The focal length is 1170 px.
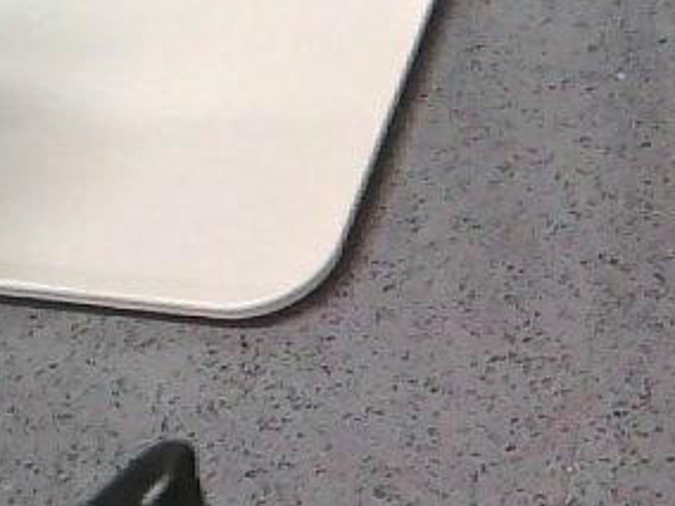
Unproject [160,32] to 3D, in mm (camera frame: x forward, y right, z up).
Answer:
(538, -79, 100)

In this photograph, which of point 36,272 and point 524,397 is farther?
point 36,272

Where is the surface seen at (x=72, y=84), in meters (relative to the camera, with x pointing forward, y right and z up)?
(0.523, -0.113, 0.073)

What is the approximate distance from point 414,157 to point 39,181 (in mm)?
150

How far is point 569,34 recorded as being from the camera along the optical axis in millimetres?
487

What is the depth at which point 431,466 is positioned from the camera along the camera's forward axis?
14.28 inches

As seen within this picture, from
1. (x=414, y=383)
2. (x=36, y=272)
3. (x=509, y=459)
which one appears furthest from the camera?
(x=36, y=272)

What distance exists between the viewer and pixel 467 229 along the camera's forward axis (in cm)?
42.4

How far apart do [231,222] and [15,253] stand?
0.08 metres

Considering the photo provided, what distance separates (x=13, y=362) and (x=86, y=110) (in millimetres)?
129

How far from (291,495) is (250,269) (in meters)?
0.09

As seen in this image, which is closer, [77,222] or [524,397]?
[524,397]

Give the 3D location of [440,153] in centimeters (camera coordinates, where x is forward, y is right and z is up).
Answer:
(45.3, 4.0, 3.9)

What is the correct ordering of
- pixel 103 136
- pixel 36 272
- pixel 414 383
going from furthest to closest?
pixel 103 136, pixel 36 272, pixel 414 383

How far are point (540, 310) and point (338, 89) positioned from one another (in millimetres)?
147

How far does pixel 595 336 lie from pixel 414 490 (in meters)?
0.08

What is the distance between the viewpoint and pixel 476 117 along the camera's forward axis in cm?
46.3

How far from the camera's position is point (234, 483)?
0.37 m

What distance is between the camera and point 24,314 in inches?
17.29

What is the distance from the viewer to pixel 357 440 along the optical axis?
374mm

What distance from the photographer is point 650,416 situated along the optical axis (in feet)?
1.17

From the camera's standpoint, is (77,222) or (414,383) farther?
(77,222)

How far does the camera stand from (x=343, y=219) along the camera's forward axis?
422 millimetres
